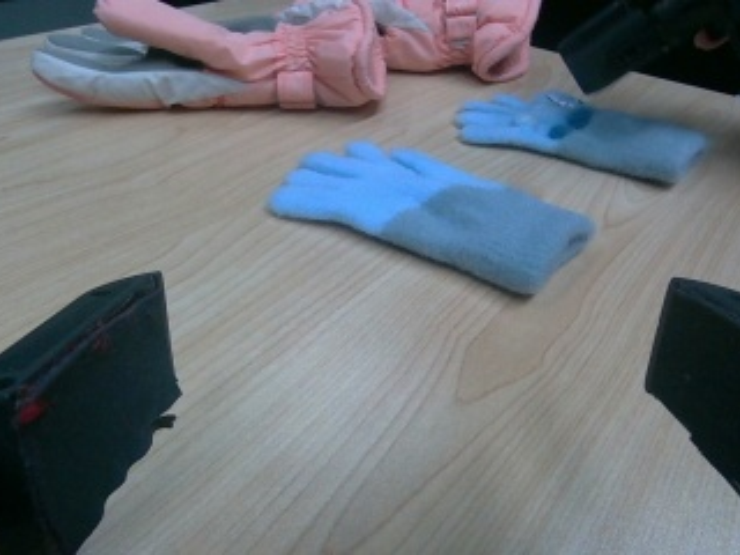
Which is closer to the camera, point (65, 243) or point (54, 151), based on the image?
point (65, 243)

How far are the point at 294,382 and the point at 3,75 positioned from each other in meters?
0.350

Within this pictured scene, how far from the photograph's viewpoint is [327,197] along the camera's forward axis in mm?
222

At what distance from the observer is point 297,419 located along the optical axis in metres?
0.145

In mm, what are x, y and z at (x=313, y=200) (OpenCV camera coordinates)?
(-25, -34, 222)

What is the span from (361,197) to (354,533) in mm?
138

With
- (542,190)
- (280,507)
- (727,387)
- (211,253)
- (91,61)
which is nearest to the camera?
(727,387)

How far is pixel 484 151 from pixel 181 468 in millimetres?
228

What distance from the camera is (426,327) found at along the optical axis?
177 mm

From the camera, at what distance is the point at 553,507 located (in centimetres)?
12.9

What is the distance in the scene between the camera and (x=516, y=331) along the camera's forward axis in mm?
177

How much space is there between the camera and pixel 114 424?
7.6 cm

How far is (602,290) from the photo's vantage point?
197 millimetres

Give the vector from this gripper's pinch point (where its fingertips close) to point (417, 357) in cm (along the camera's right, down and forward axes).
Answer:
(0.8, 1.9, 5.2)

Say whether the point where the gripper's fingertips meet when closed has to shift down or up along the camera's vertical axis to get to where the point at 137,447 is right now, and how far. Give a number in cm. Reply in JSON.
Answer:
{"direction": "down", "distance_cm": 2.1}

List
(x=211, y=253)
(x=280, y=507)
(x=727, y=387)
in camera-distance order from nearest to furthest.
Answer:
1. (x=727, y=387)
2. (x=280, y=507)
3. (x=211, y=253)

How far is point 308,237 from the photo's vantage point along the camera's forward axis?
21.4 centimetres

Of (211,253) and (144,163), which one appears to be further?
(144,163)

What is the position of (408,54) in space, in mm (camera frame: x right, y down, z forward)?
(27, -162, 363)

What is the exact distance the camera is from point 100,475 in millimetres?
72

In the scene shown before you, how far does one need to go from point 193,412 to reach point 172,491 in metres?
0.024

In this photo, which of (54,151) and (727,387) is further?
(54,151)

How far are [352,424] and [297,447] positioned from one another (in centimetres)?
1.7

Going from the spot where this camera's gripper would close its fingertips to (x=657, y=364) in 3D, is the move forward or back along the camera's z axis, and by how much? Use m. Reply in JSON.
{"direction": "back", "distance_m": 0.026}

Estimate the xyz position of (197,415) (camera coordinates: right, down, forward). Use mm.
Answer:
(-50, 40, 144)

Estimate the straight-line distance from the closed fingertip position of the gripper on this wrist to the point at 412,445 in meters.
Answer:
0.048
